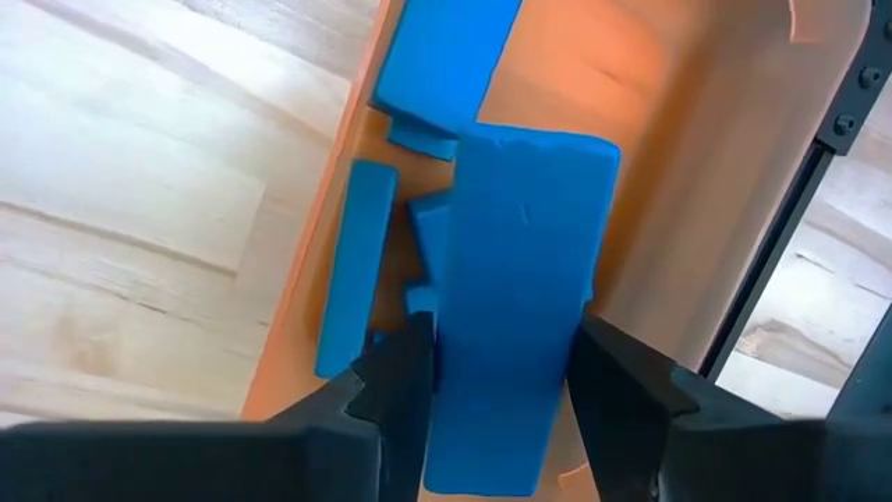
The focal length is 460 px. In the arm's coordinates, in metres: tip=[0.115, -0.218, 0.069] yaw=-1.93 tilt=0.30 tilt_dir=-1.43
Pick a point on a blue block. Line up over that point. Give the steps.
Blue block: pixel (512, 299)
Going straight down, the gripper lands at: (494, 330)
Gap right in the image ≈ -0.003 m
Gap up in the image ≈ 0.014 m
Image right, in the arm's axes = (cos(yaw), sin(yaw)) = (cos(-1.93), sin(-1.93)) = (-0.352, -0.936)
Image up, in the arm's axes = (-sin(yaw), cos(yaw)) = (0.936, -0.352)
Move = gap right × image right + gap up × image up = -0.003 × (-0.352, -0.936) + 0.014 × (0.936, -0.352) = (0.014, -0.002) m
Target = tip + move = (0.115, -0.218) + (0.014, -0.002) = (0.129, -0.220) m
Length of the move = √(0.014² + (-0.002)²) = 0.014 m
Lined up before moving (within 0.02 m)? 0.014 < 0.02, so yes
